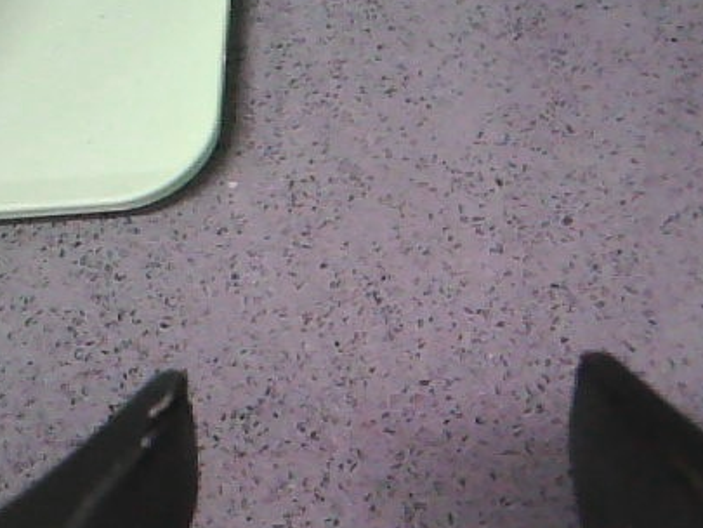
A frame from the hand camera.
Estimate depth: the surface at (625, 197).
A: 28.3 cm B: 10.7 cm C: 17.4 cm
A: 28.3 cm

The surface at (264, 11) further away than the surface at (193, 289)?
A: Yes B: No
A: Yes

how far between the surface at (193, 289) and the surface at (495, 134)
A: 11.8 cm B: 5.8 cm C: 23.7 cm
A: 11.8 cm

